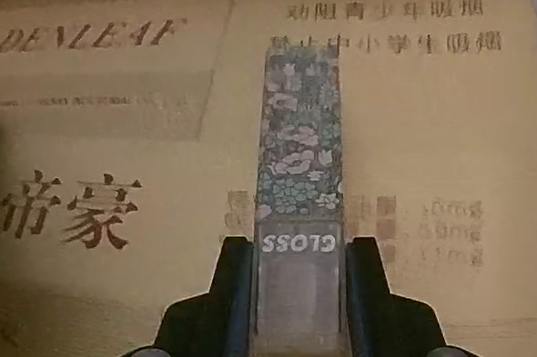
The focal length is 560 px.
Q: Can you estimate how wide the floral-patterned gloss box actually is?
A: 1.9 cm
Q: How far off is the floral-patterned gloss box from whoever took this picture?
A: 13.1 cm
